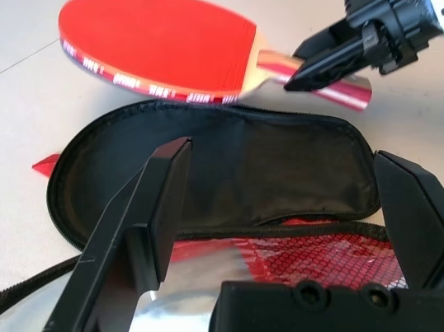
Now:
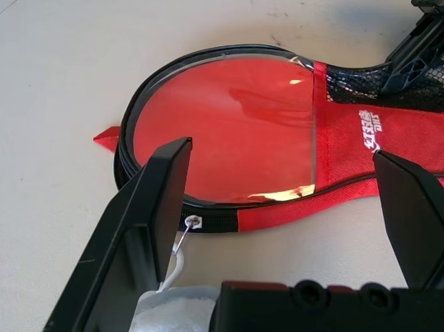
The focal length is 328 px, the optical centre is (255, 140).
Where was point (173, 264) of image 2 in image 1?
hidden
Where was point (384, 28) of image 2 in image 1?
hidden
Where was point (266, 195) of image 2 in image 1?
hidden
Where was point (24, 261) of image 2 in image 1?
out of view
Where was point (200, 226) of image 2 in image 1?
hidden
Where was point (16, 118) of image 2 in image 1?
out of view
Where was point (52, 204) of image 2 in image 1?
out of view
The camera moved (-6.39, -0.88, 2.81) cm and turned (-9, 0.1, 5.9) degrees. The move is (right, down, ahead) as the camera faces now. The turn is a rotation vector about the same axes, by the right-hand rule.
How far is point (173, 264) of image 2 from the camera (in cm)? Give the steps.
Match in image 1: hidden, so can't triangulate
Estimated depth ~ 22.2 cm
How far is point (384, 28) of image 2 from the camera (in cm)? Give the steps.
Match in image 1: hidden, so can't triangulate
Estimated depth ~ 32.4 cm
